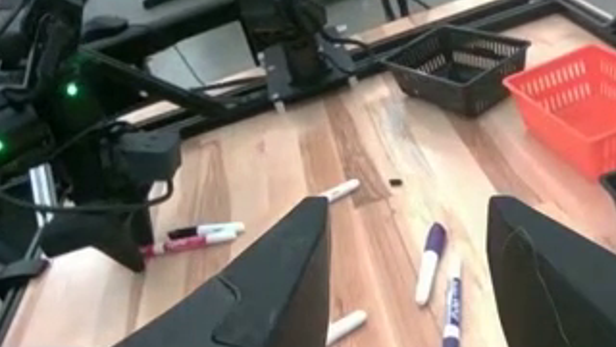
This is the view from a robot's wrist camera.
Which side of centre, left or right, is the only one the blue marker at [451, 336] is absent from? left
Which side of the gripper, from the camera's view, would a correct description put the blue marker at [451, 336] on, left or right? right
